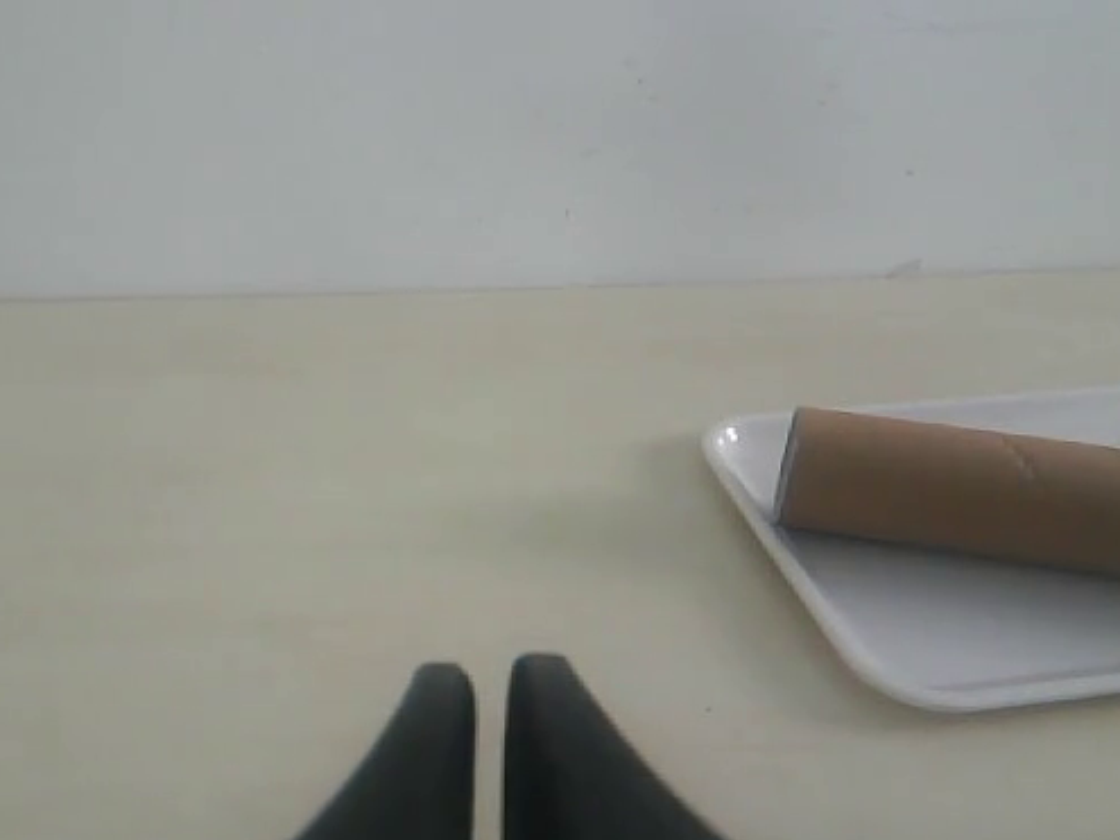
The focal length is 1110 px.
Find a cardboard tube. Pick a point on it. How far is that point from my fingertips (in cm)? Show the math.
Where the fingertips would meet: at (504, 790), depth ≈ 12.0 cm
Cardboard tube: at (1109, 510), depth ≈ 41.3 cm
Forward = object depth - fingertip depth = 41.3 - 12.0 = 29.3 cm
Right of the fingertips ≈ 22.7 cm
Down from the fingertips ≈ -2.5 cm
Distance = √(forward² + right² + down²) = √(29.3² + 22.7² + (-2.5)²) = 37.1 cm
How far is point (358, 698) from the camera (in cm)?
37.6
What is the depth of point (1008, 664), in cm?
39.3
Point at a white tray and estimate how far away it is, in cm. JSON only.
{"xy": [949, 632], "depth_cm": 40.7}
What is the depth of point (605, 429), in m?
0.535
